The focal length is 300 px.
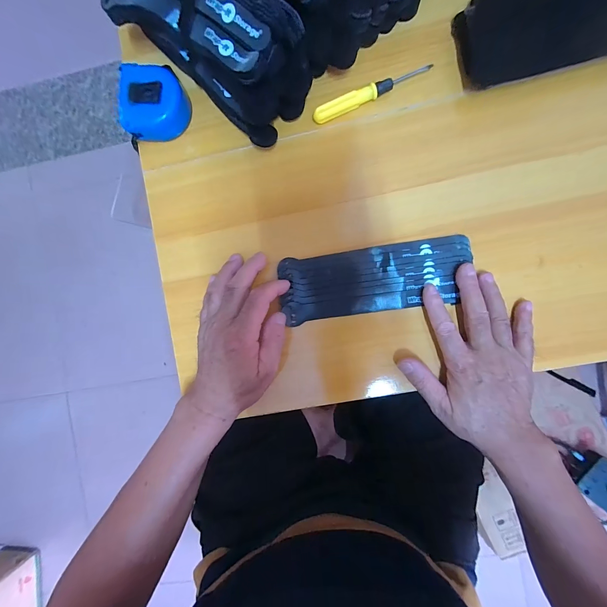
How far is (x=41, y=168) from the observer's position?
2.965 ft

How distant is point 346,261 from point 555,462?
0.875ft

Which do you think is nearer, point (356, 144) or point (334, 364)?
point (356, 144)

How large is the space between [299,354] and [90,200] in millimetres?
932

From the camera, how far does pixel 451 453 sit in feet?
1.414

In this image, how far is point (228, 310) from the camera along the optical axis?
28.7cm

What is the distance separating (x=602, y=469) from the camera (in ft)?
1.631

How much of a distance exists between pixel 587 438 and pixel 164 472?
70.8 cm

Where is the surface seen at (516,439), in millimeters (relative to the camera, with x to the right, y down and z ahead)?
(192, 123, 267)

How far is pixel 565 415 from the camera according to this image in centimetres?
55.2

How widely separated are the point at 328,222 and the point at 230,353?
0.167 m

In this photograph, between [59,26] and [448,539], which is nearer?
[448,539]

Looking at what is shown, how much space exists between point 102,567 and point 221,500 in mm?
177

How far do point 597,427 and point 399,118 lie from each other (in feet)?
2.133

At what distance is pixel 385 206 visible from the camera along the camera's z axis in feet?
1.058

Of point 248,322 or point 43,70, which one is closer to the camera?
point 248,322

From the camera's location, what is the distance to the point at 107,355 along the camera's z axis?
109.3 cm

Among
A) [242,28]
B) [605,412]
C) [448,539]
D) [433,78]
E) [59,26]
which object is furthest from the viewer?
[59,26]

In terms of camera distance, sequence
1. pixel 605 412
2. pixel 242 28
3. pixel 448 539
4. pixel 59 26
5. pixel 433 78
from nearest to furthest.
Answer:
1. pixel 242 28
2. pixel 433 78
3. pixel 448 539
4. pixel 605 412
5. pixel 59 26

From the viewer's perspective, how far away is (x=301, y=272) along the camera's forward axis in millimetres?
324

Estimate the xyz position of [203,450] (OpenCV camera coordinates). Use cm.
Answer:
(-9.6, 14.1, 28.4)

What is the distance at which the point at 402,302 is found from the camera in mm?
320

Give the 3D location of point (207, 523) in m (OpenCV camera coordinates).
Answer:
(-0.135, 0.310, 0.417)
